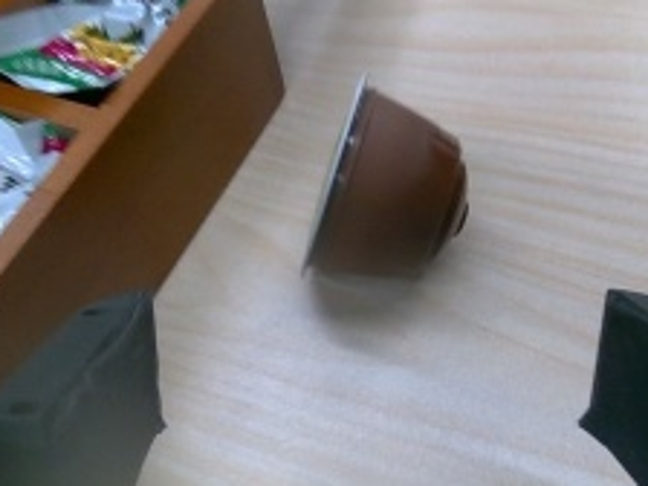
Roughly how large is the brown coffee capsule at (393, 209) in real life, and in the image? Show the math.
Actual span ≈ 4.1 cm
Edge pixels: (374, 278), (420, 117)
Span in pixels = √((420 - 374)² + (278 - 117)²) = 167 px
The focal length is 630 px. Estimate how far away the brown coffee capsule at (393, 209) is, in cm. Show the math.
Depth = focal length · actual span / span in pixels = 630 · 4.1 / 167 = 15.5 cm
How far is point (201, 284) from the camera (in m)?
0.183
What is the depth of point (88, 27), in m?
0.173
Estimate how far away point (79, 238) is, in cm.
14.7
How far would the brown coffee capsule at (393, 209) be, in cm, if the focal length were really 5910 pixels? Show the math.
Depth = focal length · actual span / span in pixels = 5910 · 4.1 / 167 = 145.1 cm
